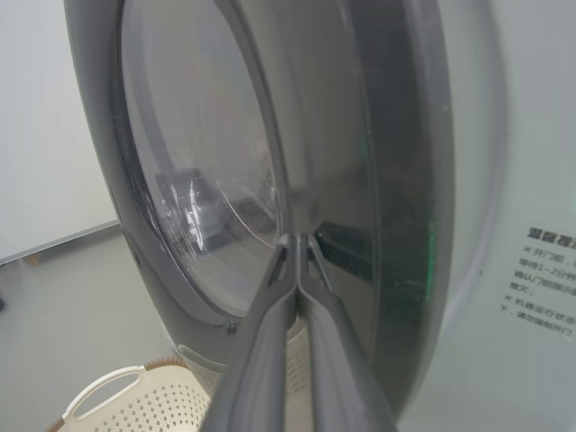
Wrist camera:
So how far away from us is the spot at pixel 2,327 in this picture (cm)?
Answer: 70.8
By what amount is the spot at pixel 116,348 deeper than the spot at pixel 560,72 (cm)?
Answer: 52.6
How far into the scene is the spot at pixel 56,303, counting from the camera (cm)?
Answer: 78.5
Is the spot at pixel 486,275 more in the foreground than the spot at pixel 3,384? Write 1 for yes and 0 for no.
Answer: 1
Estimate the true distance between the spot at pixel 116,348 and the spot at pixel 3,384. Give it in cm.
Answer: 22.5
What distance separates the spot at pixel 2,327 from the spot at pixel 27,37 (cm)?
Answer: 81.7
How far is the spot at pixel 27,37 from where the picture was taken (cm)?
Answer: 84.5
